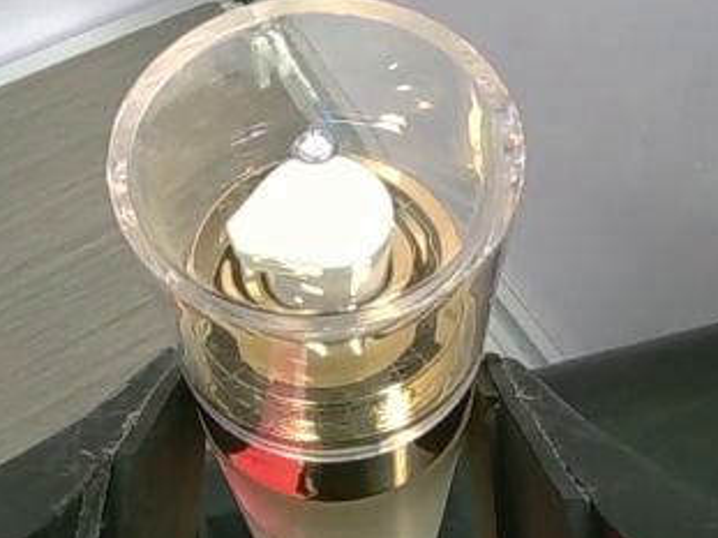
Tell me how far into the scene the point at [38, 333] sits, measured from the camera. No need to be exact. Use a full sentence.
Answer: Looking through the camera, the point at [38, 333] is about 19 in away.
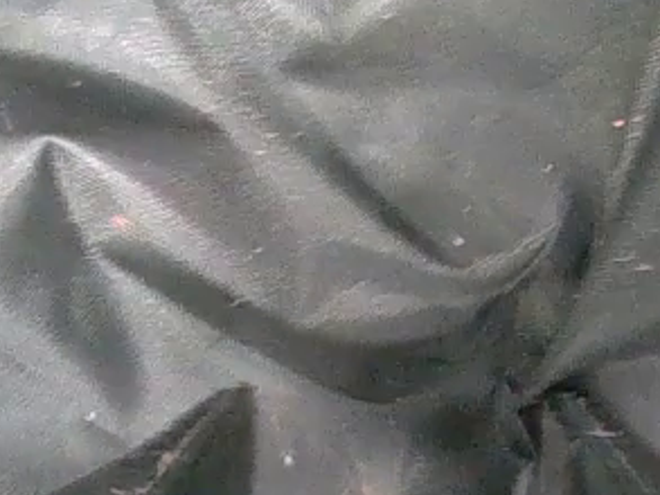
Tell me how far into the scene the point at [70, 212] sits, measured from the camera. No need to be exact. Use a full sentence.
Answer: Looking through the camera, the point at [70, 212] is about 5 in away.
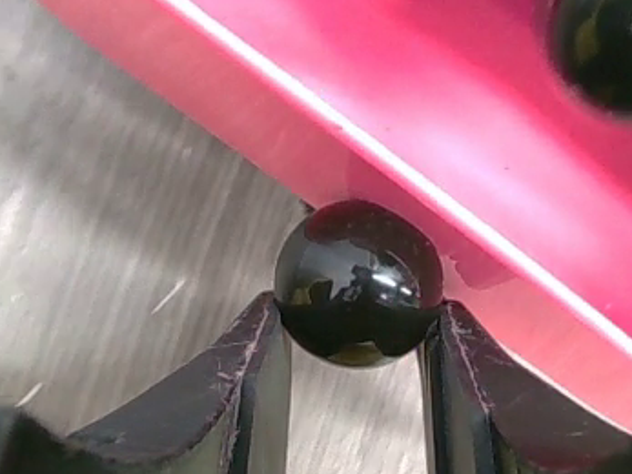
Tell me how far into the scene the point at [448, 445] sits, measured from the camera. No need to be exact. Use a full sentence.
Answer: Looking through the camera, the point at [448, 445] is about 5 in away.
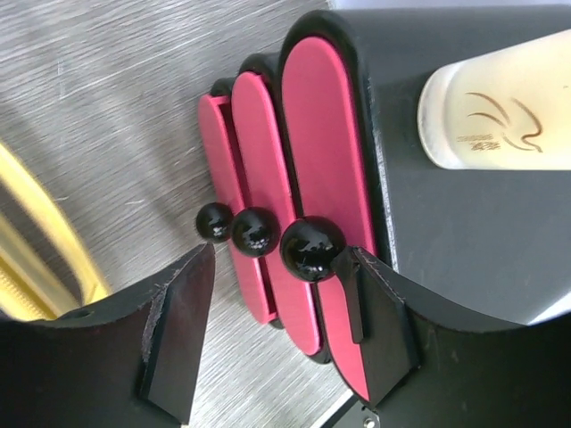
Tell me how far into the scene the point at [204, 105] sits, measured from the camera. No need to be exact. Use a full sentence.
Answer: Looking through the camera, the point at [204, 105] is about 10 in away.
